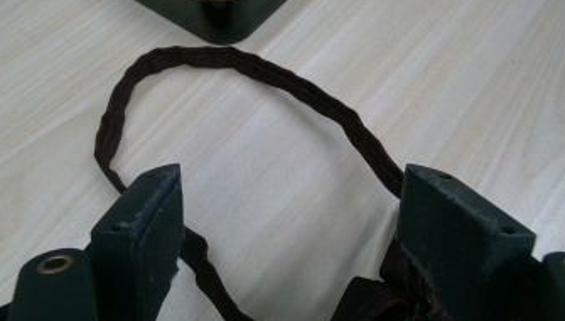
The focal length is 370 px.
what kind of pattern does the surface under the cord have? light wood grain
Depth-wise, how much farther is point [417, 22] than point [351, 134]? The camera's distance to point [417, 22] is greater than its distance to point [351, 134] by 1.5in.
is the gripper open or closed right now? it's open, with a wide gap between the two jaws.
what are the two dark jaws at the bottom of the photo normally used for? gripping and picking things up
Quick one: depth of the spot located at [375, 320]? Looking through the camera, the spot located at [375, 320] is about 4.3in away.
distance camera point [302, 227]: Measured from the camera, point [302, 227] is 6.2in away.
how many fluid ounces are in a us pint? 16 fluid ounces
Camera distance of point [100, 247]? The distance from the camera to point [100, 247] comes out to 2.5in.
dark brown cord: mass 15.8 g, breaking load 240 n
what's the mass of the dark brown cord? 15.8 g
